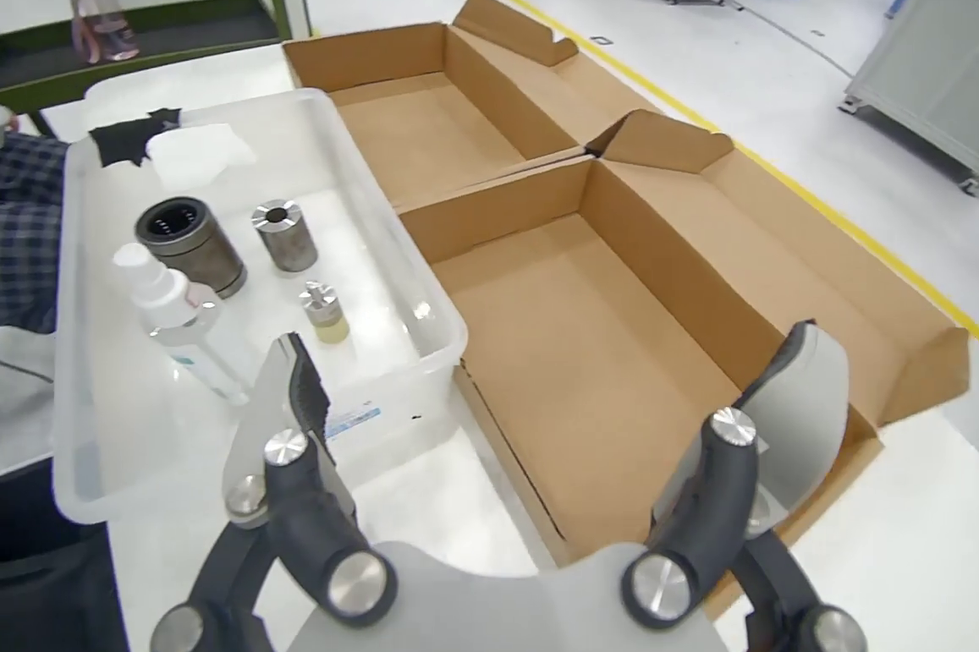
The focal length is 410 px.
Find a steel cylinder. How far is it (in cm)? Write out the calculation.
Pixel: (283, 234)
Edge pixels: (269, 202), (303, 270)
Span in the image = sqrt((303 - 269)**2 + (270 - 202)**2) = 76 px
Actual span ~ 6.2 cm
Distance = focal length * actual span / span in the image = 410 * 6.2 / 76 = 33.4 cm
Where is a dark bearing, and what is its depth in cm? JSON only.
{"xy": [191, 240], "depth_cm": 28.7}
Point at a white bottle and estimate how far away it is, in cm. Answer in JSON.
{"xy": [178, 319], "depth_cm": 21.2}
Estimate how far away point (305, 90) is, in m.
0.350
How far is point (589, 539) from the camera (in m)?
0.264
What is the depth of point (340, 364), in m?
0.319
